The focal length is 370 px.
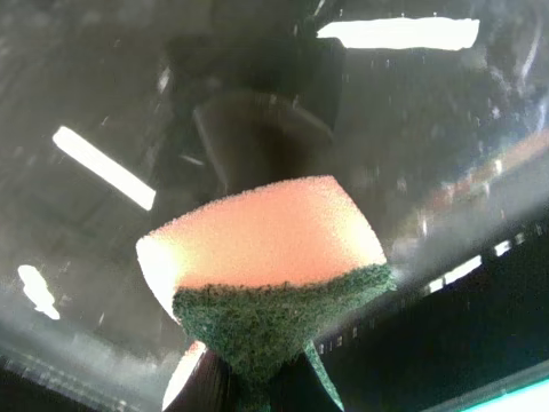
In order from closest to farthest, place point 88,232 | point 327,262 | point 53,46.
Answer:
point 327,262 < point 53,46 < point 88,232

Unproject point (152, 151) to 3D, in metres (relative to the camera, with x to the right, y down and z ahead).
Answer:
(-0.038, -0.017, 0.112)

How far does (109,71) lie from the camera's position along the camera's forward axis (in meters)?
0.099

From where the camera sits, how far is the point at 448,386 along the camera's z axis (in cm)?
12.3

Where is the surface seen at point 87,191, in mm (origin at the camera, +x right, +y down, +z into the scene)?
(-62, -5, 119)

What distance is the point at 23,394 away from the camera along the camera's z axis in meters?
0.162

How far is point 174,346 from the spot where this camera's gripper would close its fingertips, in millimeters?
84

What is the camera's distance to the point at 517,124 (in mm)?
111

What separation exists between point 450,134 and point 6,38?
0.127m

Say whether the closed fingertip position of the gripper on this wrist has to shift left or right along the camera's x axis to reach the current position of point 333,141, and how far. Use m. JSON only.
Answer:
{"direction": "right", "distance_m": 0.024}

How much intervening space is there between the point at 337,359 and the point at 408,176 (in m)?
0.084

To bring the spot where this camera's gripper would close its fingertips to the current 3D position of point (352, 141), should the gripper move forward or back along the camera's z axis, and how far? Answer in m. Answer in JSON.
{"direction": "forward", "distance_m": 0.018}

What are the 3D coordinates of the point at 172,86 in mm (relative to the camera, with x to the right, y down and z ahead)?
(-29, -33, 102)

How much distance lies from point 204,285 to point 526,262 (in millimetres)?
113

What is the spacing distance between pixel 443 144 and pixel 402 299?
66 mm

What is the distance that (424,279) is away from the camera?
145 millimetres

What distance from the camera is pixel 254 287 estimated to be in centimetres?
6.8

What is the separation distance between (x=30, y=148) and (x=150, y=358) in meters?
0.108

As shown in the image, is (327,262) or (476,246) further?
(476,246)

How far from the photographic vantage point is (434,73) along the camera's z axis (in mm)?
103

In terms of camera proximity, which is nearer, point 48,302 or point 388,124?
point 388,124

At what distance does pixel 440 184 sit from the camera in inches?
4.81

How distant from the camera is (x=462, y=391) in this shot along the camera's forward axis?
11.9cm

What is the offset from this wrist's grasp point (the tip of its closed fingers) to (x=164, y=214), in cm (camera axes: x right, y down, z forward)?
(-3.1, -3.1, 3.0)

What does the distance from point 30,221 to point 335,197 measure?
0.108 m

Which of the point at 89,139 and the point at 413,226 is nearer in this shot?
the point at 89,139

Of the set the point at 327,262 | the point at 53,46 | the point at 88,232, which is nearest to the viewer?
the point at 327,262
